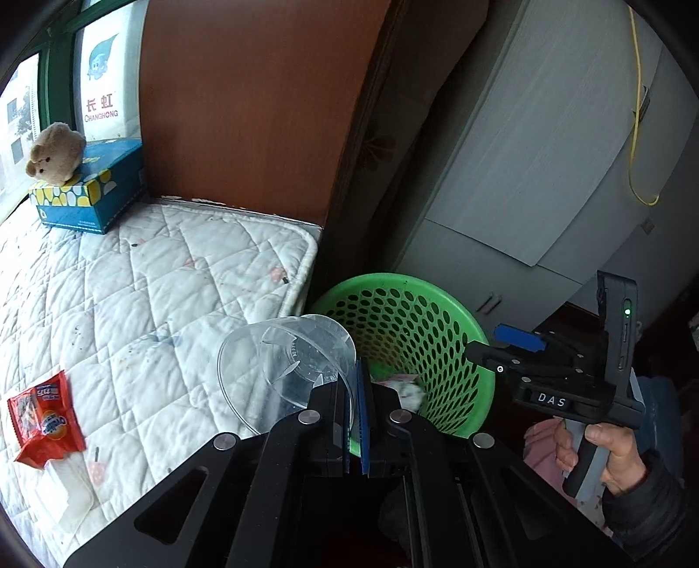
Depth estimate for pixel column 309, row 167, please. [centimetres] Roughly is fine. ~30cm.
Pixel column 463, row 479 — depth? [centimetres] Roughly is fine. ~6cm.
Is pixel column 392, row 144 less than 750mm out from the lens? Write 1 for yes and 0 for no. 1
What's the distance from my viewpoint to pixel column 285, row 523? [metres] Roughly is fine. ~0.04m.
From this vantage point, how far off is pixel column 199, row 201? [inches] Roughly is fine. ~13in.
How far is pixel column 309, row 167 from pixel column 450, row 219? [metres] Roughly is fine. ~0.40m.
